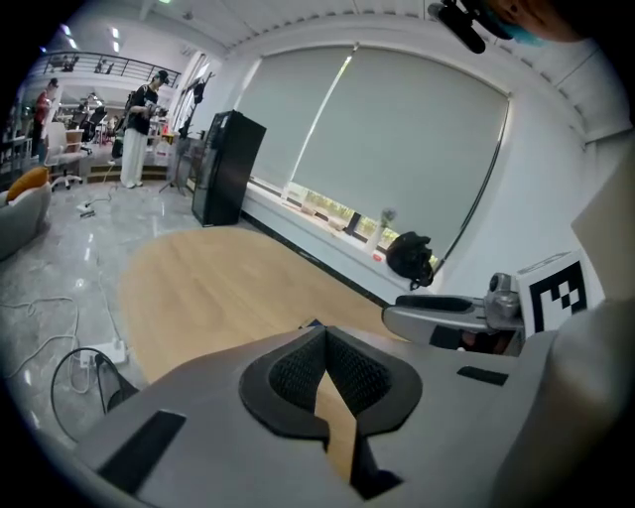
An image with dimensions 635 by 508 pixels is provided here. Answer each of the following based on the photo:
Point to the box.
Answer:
[312, 324]

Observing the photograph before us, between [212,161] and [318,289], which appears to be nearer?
[318,289]

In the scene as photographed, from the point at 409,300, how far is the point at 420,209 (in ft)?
4.042

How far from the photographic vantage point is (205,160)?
1.022 meters

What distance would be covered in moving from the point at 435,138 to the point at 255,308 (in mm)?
1628

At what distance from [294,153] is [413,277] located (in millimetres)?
1675

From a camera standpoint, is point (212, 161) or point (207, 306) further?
point (212, 161)

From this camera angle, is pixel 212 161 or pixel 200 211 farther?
pixel 200 211

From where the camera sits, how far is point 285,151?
149.6cm

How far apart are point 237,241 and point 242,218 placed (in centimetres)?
146.4

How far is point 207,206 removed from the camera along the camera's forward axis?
1.114 meters

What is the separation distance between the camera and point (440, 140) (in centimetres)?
87.3

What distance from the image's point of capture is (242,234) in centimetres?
49.3

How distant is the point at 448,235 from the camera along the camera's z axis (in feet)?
3.398

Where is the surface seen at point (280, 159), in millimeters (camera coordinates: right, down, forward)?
(-483, -1079, 1545)

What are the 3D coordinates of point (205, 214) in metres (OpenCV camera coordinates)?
(-1.051, -0.337, 1.139)

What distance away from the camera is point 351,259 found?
4.045ft

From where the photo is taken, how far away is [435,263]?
114.1 cm
